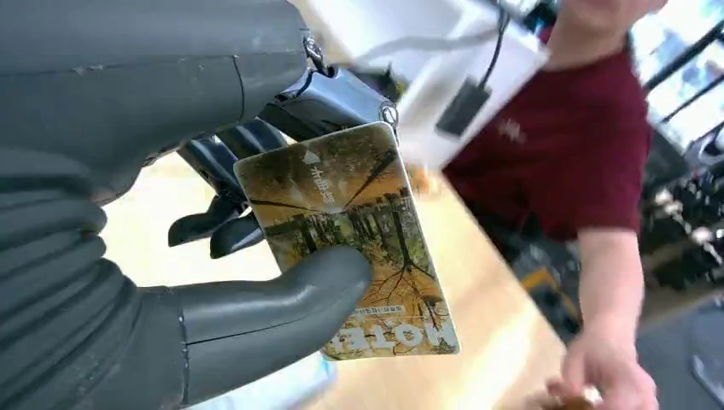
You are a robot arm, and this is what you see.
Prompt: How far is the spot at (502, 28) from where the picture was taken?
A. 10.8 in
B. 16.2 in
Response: B.

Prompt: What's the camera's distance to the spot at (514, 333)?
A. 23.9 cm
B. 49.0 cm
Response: B.

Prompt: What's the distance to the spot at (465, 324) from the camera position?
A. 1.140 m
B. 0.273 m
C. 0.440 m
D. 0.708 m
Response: C.

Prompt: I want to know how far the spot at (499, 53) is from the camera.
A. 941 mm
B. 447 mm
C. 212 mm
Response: B.

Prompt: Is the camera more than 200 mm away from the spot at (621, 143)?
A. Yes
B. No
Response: A.

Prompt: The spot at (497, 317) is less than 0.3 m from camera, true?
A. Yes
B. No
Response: B.

